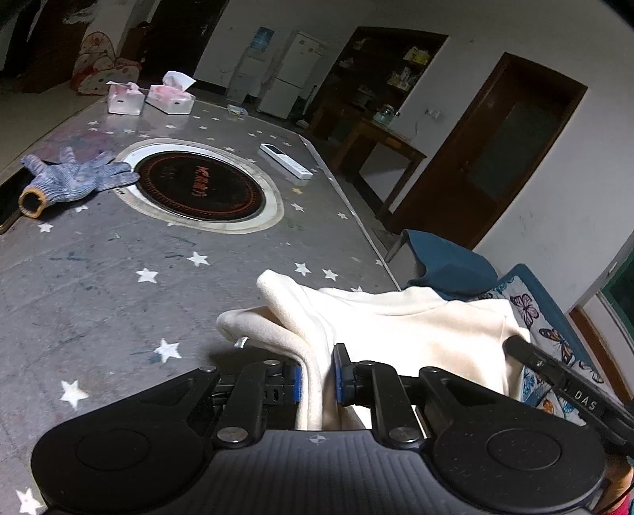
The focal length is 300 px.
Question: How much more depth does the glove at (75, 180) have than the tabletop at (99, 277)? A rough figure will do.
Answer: about 0.04 meters

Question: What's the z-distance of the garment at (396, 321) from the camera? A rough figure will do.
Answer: about 0.20 meters

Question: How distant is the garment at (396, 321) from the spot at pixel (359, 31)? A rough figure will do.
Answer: about 5.21 meters

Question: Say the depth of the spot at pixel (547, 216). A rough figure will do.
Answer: about 1.37 meters

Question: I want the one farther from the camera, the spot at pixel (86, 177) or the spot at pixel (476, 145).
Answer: the spot at pixel (476, 145)

